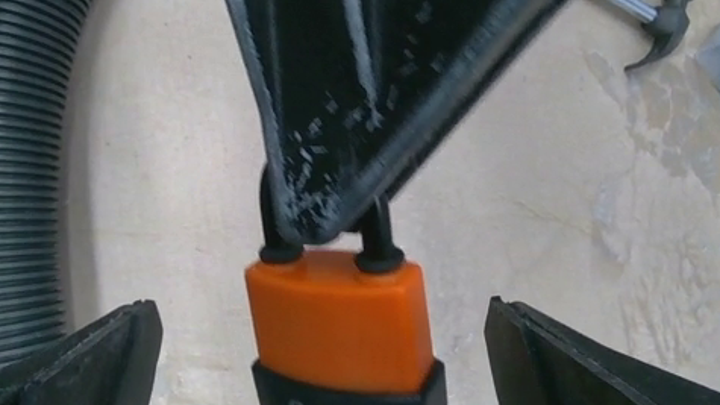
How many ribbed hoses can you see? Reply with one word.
One
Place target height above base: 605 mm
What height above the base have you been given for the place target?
The place target height is 605 mm above the base.
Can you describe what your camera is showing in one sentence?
A pale, worn surface is seen from above, with an orange and black object with a looped top in the middle, a black piece reaching over it, a ribbed dark hose on the left, part of a hammer at the top right, and my dark gripper fingers at the lower corners.
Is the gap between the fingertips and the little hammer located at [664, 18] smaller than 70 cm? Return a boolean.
True
